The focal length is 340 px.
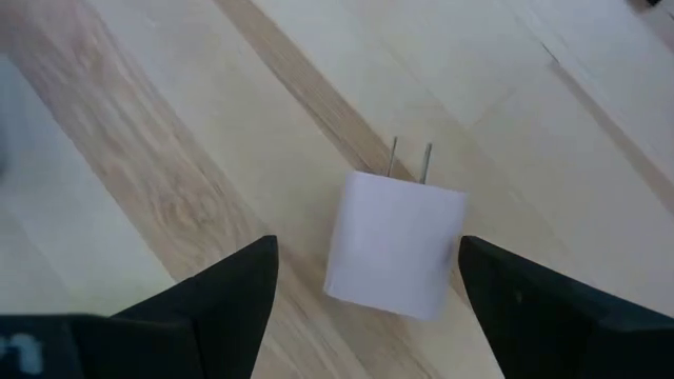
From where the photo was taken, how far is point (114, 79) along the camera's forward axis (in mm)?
159

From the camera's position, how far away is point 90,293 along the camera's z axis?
15.5cm

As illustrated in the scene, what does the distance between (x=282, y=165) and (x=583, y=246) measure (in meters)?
0.13

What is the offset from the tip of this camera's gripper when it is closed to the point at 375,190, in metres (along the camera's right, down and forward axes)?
(0.002, -0.020, 0.008)

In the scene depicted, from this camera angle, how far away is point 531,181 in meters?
0.14

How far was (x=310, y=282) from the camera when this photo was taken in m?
0.15

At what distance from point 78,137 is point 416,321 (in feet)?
0.58

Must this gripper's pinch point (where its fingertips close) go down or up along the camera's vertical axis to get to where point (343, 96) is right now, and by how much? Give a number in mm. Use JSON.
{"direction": "up", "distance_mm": 62}

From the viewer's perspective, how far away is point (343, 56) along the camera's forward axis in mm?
151

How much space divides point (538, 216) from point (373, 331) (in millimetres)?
84

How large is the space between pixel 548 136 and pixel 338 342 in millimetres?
125

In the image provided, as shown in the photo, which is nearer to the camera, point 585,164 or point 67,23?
point 585,164

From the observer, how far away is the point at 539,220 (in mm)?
141

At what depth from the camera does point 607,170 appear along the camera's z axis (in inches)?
5.51

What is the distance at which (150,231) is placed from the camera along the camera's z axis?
0.505 feet

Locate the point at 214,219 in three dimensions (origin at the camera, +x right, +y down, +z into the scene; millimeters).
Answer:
(-56, 12, 152)

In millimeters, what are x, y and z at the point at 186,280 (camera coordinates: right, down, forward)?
(-33, 19, 74)

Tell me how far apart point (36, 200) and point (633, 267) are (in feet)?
0.87

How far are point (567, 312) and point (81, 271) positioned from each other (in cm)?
18.7

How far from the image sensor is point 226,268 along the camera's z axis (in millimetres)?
79

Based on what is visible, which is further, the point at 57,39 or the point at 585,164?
the point at 57,39

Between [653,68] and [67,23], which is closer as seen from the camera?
[653,68]

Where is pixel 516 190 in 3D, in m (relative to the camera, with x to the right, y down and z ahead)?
(0.074, -0.001, 0.142)

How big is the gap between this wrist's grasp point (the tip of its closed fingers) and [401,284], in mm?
18

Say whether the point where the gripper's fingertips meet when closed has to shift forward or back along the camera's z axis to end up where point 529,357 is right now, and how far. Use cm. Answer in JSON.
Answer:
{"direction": "back", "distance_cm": 3.6}
